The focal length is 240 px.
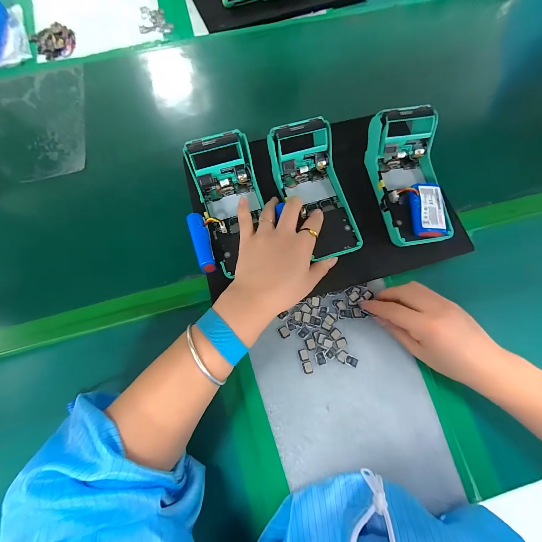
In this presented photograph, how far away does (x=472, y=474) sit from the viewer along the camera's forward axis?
0.853ft

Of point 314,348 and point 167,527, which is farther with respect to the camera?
point 314,348

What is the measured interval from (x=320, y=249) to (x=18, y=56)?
2.163 feet

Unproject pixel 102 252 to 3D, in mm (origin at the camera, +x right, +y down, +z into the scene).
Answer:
(-362, -39, 506)

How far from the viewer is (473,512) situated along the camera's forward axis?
0.212 meters

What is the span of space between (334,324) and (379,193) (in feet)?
0.603

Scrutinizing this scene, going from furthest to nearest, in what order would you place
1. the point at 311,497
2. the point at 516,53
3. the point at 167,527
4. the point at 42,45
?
1. the point at 516,53
2. the point at 42,45
3. the point at 311,497
4. the point at 167,527

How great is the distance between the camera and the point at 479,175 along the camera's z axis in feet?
4.323

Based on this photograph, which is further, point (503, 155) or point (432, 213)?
point (503, 155)

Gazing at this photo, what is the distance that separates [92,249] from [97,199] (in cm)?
11.0

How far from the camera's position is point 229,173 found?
300mm

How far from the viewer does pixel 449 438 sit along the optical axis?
27.0cm

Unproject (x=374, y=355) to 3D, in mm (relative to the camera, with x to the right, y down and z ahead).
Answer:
(127, 103, 288)

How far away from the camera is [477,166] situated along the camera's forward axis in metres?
1.289

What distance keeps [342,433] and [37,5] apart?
0.933 metres

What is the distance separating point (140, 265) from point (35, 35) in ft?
1.569

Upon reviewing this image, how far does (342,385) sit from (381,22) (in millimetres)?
923

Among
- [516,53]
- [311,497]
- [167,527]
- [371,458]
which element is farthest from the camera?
[516,53]

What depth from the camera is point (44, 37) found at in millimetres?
446

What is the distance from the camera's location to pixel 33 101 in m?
0.395

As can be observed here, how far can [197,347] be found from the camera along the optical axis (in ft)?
0.676

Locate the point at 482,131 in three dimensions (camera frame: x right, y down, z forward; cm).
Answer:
(107.4, -71.1, 119.6)

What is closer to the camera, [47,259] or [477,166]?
[47,259]
